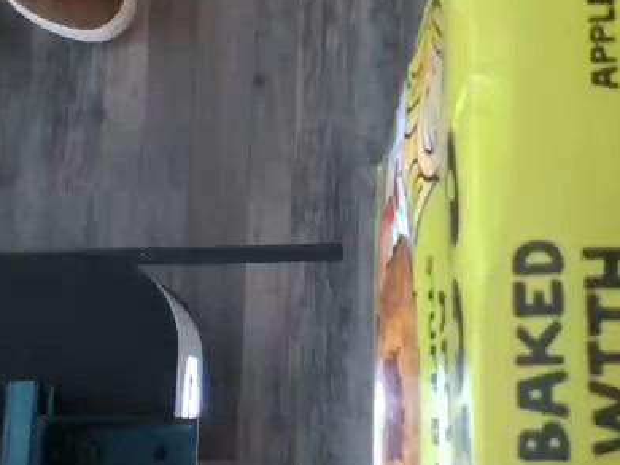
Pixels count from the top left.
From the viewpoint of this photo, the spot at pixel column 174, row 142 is 105.6 centimeters away.
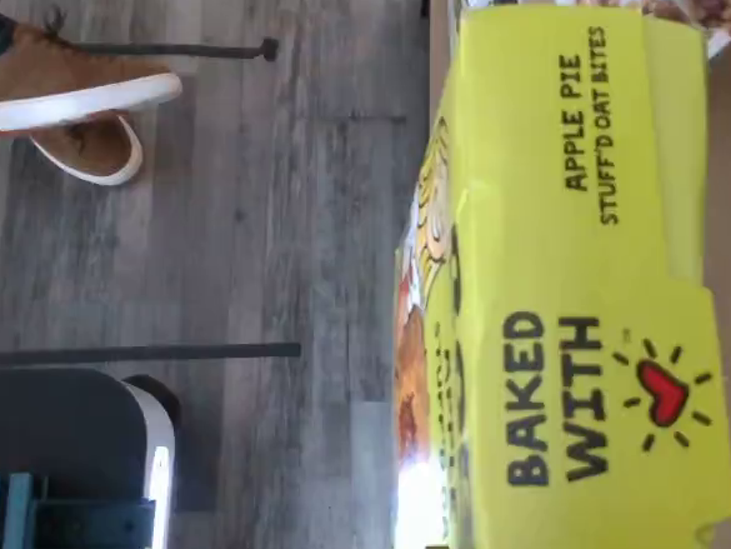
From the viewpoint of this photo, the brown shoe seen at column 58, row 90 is 96.6 centimeters away.
